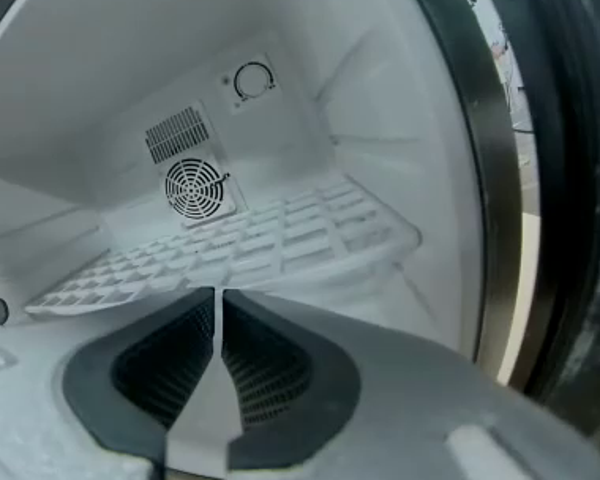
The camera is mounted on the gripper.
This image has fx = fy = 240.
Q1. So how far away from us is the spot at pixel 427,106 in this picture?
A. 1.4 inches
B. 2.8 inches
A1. B

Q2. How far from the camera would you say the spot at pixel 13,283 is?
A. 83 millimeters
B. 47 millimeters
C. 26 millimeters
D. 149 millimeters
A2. D

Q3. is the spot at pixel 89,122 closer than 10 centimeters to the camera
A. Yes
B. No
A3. B

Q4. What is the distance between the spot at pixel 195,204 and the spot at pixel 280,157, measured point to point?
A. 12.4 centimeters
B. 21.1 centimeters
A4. A

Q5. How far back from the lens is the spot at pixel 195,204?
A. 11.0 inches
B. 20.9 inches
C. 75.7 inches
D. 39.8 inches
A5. A

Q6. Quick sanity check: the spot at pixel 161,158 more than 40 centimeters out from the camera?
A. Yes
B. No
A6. B

